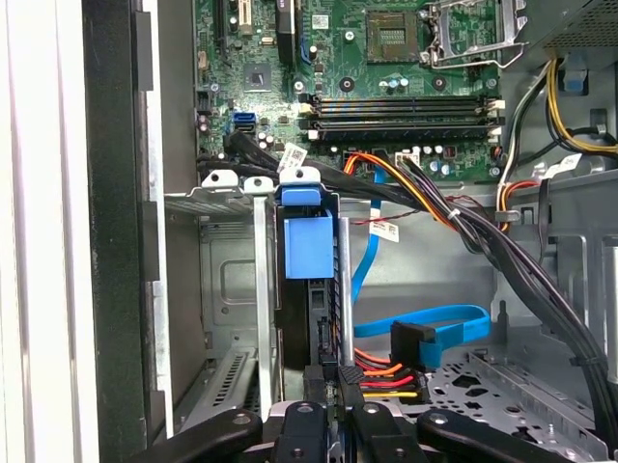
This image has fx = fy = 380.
1. How far does the disk at (305,280) lie from the point of view of this shot (inches)?
6.7
2. depth from camera for the surface at (360,43)
I need it in inches.
12.1
3. Give me the depth of the surface at (124,308). I need it in inches.
5.8
4. How far apart, point to point, are the surface at (149,384) and the disk at (305,280) (inches)?
3.0
5. Camera distance of the surface at (258,419) (inches)?
4.1
